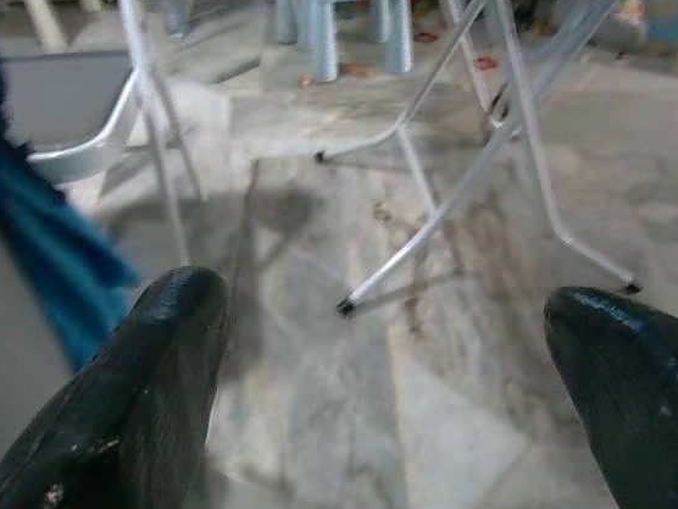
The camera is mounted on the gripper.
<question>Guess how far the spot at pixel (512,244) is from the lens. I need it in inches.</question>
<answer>approx. 42.2 inches</answer>
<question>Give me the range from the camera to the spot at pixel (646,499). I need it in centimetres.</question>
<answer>approx. 6.9 centimetres</answer>
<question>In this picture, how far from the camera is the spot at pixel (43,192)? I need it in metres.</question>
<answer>approx. 0.381 metres</answer>
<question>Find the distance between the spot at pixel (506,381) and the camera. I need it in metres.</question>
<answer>approx. 0.849 metres</answer>
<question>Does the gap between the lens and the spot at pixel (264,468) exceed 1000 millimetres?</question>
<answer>no</answer>
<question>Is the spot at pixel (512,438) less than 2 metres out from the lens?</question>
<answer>yes</answer>
